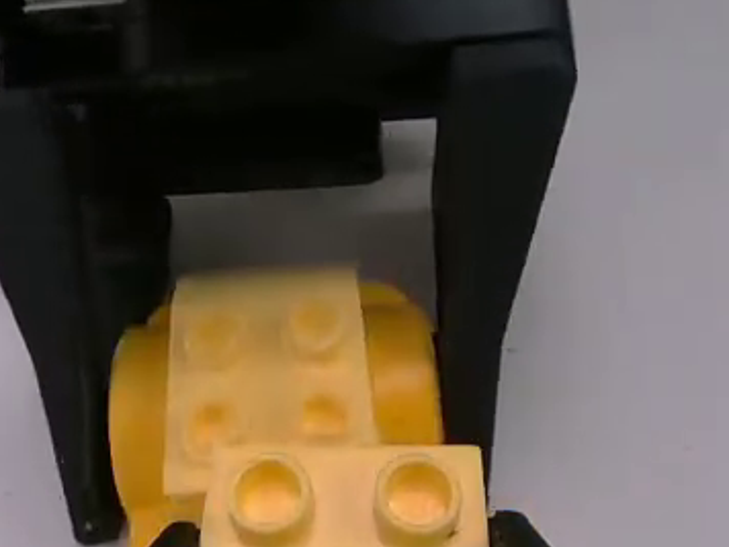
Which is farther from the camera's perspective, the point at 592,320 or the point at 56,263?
the point at 592,320

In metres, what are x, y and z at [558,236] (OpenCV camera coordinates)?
(0.046, -0.009, 0.190)

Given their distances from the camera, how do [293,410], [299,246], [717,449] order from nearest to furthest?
[293,410] → [717,449] → [299,246]

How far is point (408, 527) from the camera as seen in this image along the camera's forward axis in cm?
8.4

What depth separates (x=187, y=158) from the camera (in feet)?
0.542

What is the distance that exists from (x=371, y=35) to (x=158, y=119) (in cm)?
4.9

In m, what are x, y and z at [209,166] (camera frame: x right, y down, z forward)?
(-0.033, -0.022, 0.168)

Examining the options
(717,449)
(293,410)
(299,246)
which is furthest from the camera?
(299,246)

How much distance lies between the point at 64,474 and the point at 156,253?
0.050 meters

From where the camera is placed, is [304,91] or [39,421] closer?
[304,91]

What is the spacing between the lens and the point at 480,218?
0.122 metres

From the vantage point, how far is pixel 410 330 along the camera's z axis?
0.438 feet

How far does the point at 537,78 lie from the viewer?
0.381 feet

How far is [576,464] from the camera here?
156 millimetres

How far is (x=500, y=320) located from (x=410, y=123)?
0.099 metres

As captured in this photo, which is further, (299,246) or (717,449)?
(299,246)

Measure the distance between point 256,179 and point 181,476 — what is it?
0.249 ft

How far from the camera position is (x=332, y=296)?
129 mm

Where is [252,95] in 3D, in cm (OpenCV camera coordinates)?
(-1.9, -3.0, 13.3)

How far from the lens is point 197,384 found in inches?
4.85

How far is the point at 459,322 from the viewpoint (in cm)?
12.7

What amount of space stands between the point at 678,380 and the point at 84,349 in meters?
0.117
